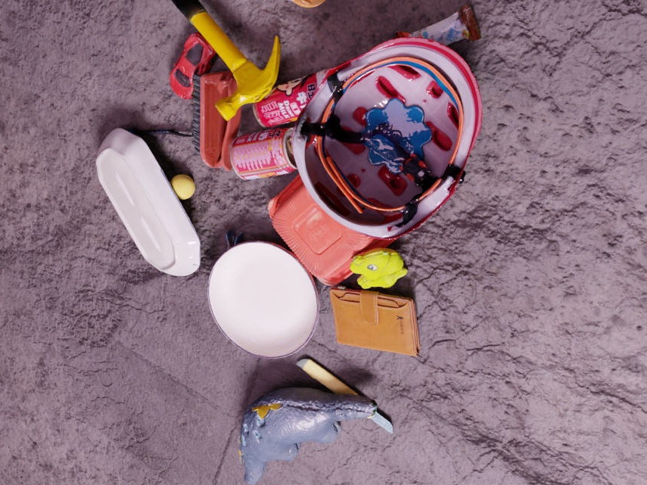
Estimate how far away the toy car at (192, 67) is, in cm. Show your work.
Opposite edges: (205, 39), (177, 95)
Real size parallel to the image plane ~ 9.3 cm
Size in pixels = sqrt((205 - 177)**2 + (95 - 39)**2) = 63 px
Focal length ~ 690 px
Distance from the camera = focal length * real size / size in pixels = 690 * 9.3 / 63 = 101.9 cm
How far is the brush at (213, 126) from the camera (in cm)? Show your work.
Opposite edges: (218, 72), (215, 168)
Real size parallel to the image plane ~ 14.2 cm
Size in pixels = sqrt((218 - 215)**2 + (168 - 72)**2) = 96 px
Distance from the camera = focal length * real size / size in pixels = 690 * 14.2 / 96 = 102.1 cm
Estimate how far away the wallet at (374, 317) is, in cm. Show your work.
Opposite edges: (333, 313), (418, 327)
Real size parallel to the image plane ~ 12.8 cm
Size in pixels = sqrt((418 - 333)**2 + (327 - 313)**2) = 86 px
Distance from the camera = focal length * real size / size in pixels = 690 * 12.8 / 86 = 102.7 cm
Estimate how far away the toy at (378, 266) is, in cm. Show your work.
Opposite edges: (349, 268), (407, 268)
Real size parallel to the image plane ~ 8.1 cm
Size in pixels = 407 - 349 = 58 px
Distance from the camera = focal length * real size / size in pixels = 690 * 8.1 / 58 = 96.4 cm
